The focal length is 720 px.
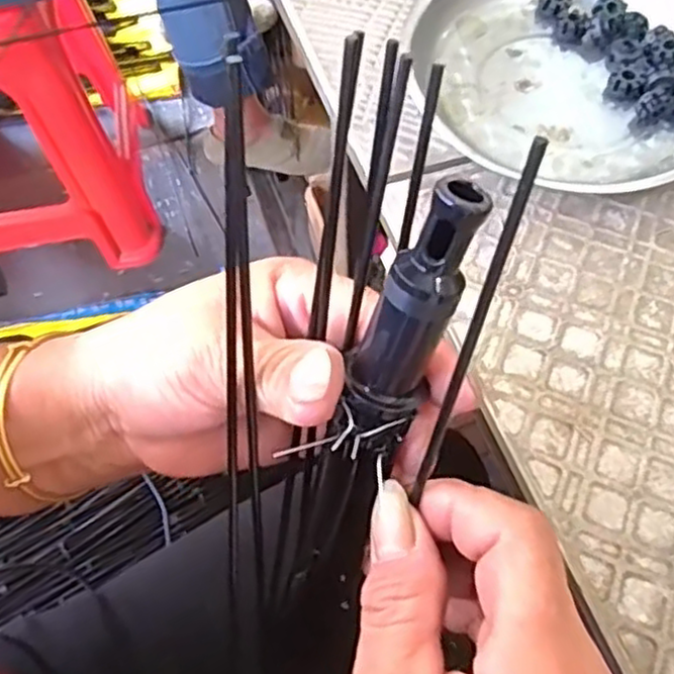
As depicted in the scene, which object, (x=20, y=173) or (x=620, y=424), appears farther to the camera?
(x=20, y=173)

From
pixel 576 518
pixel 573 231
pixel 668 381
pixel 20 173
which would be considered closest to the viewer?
pixel 576 518

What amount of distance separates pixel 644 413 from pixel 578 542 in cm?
6.8

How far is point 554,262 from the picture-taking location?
1.157ft

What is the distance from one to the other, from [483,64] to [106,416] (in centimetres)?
30.5

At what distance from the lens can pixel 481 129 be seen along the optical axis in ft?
1.29

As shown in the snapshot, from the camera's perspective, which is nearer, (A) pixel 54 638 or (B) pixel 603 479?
(B) pixel 603 479

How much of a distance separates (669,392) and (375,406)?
0.19m

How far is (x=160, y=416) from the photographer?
227mm

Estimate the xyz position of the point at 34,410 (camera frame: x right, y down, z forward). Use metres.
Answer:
(-0.102, 0.025, 0.253)

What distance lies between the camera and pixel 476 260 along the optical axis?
35.3cm

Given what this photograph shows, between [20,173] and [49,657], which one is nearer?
[49,657]

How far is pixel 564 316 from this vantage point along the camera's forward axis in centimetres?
33.5

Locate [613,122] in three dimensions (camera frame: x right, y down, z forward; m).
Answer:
(0.159, -0.123, 0.400)

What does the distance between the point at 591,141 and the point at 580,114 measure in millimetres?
22

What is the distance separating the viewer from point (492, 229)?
36.4 centimetres

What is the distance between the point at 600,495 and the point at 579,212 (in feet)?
0.50

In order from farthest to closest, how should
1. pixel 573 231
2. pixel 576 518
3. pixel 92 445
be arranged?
1. pixel 573 231
2. pixel 576 518
3. pixel 92 445

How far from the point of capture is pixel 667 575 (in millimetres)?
277

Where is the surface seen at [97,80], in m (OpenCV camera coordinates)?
(-0.509, -0.549, 1.552)

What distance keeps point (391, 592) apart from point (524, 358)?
16.8 cm

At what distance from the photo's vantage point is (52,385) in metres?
0.25

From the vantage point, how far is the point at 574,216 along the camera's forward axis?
0.37 metres
